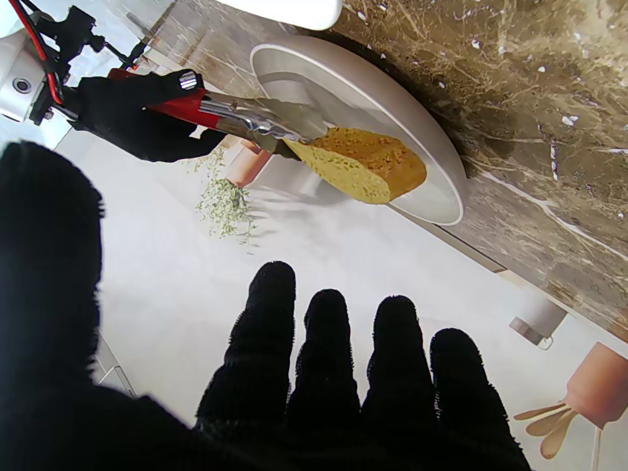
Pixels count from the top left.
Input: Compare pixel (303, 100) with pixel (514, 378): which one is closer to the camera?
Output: Pixel (303, 100), by the look of it.
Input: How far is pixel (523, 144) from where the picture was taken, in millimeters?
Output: Roughly 235 millimetres from the viewpoint.
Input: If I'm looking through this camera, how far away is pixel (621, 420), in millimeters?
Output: The depth is 497 millimetres.
